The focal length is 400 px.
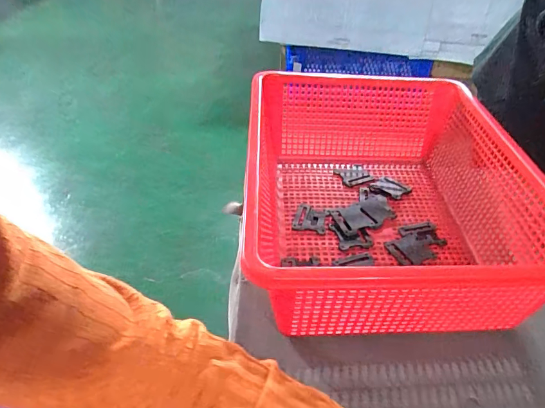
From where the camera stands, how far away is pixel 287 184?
57.7 centimetres

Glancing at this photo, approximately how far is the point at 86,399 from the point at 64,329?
3.9 centimetres

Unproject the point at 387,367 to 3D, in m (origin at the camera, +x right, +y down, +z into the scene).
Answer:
(0.107, 0.152, 0.361)

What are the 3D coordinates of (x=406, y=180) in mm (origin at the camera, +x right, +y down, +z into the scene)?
(205, -37, 598)

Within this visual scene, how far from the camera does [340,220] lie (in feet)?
1.678

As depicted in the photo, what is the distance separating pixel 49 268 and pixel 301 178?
41.3 centimetres

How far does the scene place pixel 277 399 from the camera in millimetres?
237

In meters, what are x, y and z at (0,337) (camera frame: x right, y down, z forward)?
(-0.120, 0.060, 0.194)

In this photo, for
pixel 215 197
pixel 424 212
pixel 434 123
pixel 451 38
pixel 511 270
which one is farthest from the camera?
pixel 451 38

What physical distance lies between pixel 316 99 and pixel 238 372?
419mm

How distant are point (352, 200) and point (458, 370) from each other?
0.257 metres

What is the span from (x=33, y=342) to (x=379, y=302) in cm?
24.2

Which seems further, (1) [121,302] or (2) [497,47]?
(2) [497,47]

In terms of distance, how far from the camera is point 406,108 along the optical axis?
60.0 centimetres

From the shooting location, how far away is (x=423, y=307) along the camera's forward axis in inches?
13.52

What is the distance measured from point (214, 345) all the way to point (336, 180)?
37.5cm

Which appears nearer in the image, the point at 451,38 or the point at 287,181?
the point at 287,181

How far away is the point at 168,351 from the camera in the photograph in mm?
244

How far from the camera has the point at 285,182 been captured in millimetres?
582

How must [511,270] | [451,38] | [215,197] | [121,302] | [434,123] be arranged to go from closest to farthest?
[121,302], [511,270], [434,123], [215,197], [451,38]

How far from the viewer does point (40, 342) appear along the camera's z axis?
0.203m

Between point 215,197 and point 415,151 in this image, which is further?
point 215,197

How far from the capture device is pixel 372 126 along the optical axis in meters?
0.624
